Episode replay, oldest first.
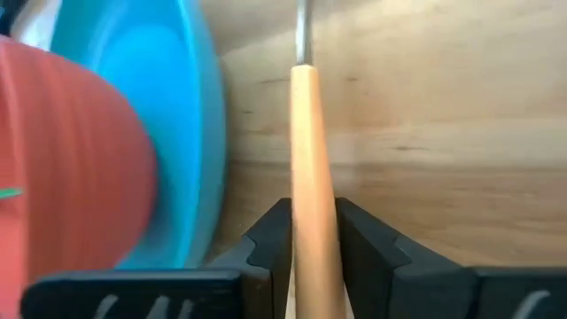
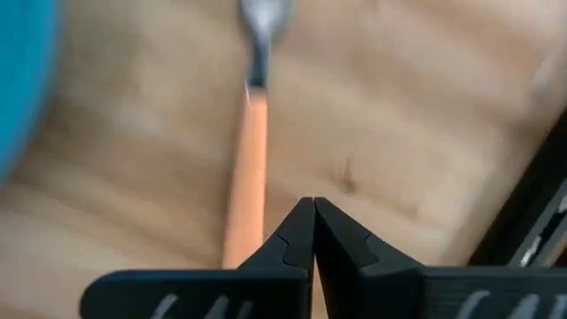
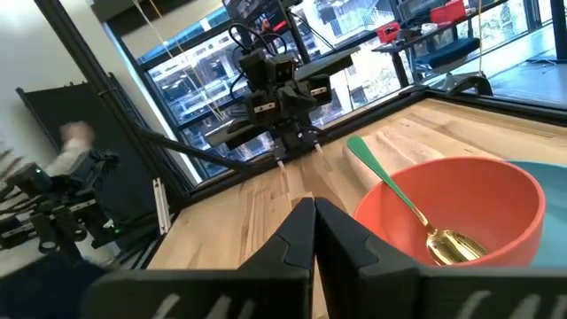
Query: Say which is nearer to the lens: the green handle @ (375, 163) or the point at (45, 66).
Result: the green handle @ (375, 163)
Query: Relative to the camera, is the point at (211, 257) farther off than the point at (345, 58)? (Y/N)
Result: N
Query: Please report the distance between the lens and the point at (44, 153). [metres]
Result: about 2.295 m
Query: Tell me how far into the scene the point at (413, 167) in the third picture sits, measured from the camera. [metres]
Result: about 0.322 m
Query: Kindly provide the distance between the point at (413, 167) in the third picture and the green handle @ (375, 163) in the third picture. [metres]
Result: about 0.042 m
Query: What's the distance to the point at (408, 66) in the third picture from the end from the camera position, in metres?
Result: about 0.097 m
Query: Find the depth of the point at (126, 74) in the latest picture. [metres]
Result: about 3.331 m
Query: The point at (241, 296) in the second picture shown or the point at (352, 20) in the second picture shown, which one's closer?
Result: the point at (241, 296) in the second picture shown
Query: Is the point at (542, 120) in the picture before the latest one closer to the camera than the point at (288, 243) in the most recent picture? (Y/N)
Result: N
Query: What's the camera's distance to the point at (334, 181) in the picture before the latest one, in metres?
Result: about 0.153 m
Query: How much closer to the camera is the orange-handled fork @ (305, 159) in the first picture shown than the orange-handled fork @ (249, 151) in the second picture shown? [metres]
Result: 0.047 m
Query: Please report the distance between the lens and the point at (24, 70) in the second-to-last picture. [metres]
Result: about 0.121 m
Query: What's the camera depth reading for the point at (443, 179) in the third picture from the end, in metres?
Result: about 0.092 m
